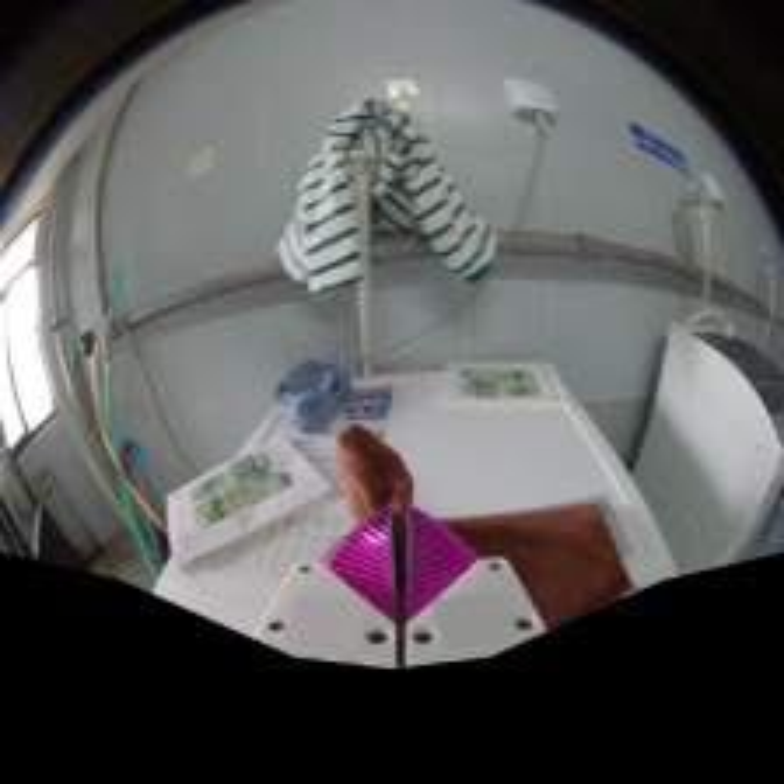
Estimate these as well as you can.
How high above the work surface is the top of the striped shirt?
around 18.9 in
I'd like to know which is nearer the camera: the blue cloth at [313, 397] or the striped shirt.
the striped shirt
